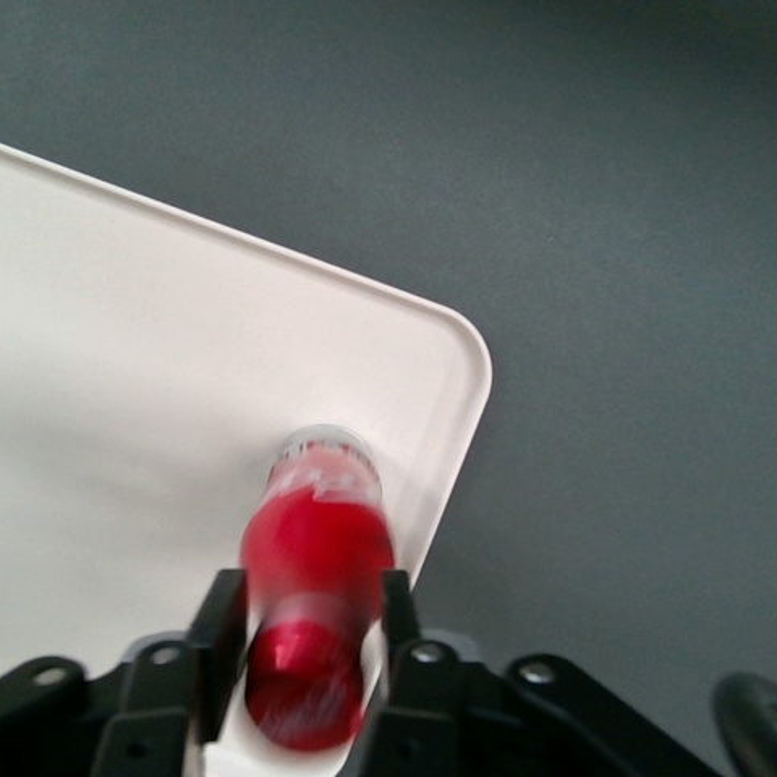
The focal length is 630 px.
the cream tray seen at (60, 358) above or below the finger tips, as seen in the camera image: above
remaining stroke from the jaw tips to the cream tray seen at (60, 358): 14.6 centimetres
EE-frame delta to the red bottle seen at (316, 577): right by 0.4 centimetres / up by 0.9 centimetres / back by 0.4 centimetres
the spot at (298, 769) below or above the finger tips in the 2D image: below
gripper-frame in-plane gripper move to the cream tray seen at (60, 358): left by 12.4 centimetres / up by 5.0 centimetres
